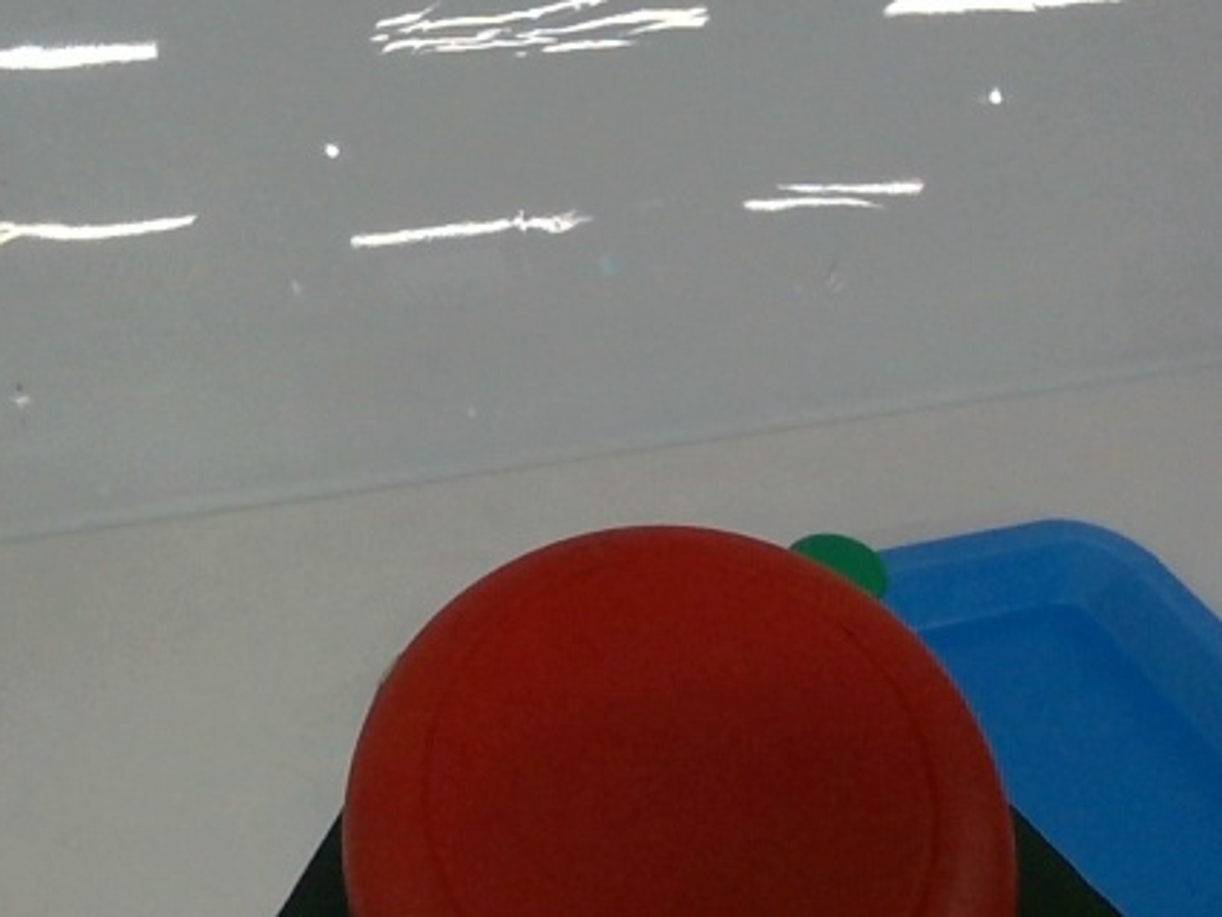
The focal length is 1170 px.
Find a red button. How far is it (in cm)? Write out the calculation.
Pixel: (682, 809)
Edge pixels: (346, 803), (1007, 803)
Apparent size = 1007 - 346 = 661 px
Physical size ≈ 3.9 cm
Depth = focal length · physical size / apparent size = 1170 · 3.9 / 661 = 6.9 cm
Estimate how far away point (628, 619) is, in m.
0.07
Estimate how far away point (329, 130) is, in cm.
55.5
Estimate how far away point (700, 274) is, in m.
0.62
